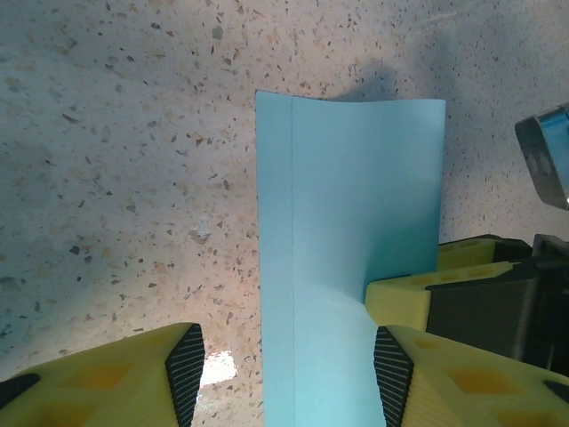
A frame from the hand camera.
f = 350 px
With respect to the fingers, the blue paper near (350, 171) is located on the right.
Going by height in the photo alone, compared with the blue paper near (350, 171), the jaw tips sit lower.
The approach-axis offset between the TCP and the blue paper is 0.092 meters.
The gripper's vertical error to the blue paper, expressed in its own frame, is 0.015 meters up.
